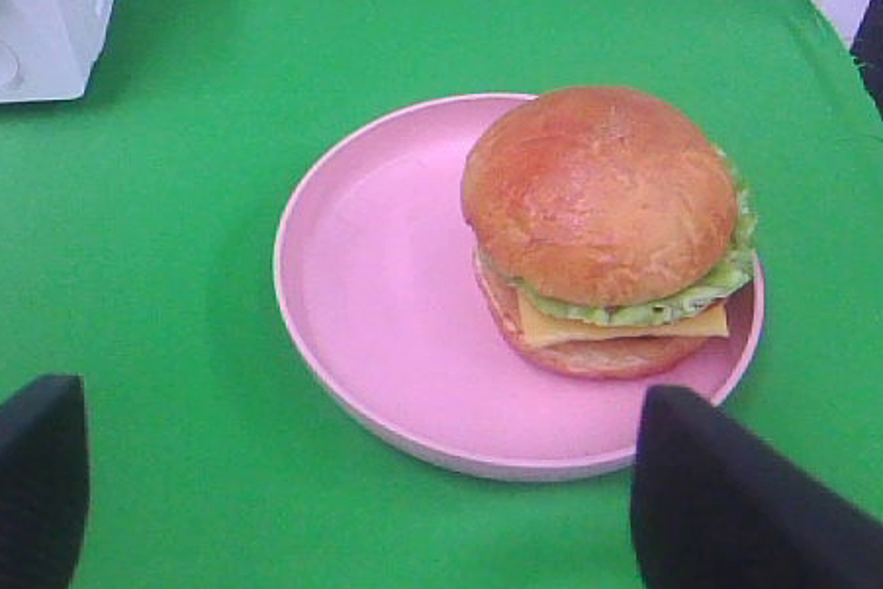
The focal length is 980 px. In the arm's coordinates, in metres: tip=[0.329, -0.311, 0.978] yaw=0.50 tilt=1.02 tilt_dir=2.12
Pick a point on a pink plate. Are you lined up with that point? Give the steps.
Pink plate: at (369, 272)
Where the gripper would land if it went straight down: below the image
Gap right in the image ≈ -0.013 m
Gap up in the image ≈ 0.196 m
Image right, in the arm's axes = (cos(yaw), sin(yaw)) = (cos(0.50), sin(0.50)) = (0.878, 0.479)
Image up, in the arm's axes = (-sin(yaw), cos(yaw)) = (-0.479, 0.878)
Move = gap right · image right + gap up · image up = -0.013 · (0.878, 0.479) + 0.196 · (-0.479, 0.878) = (-0.105, 0.166) m
Target = tip + move = (0.329, -0.311) + (-0.105, 0.166) = (0.224, -0.145) m
Length of the move = √((-0.105)² + 0.166²) = 0.196 m
Lined up (within 0.02 m)? 0.196 ≥ 0.02, so no
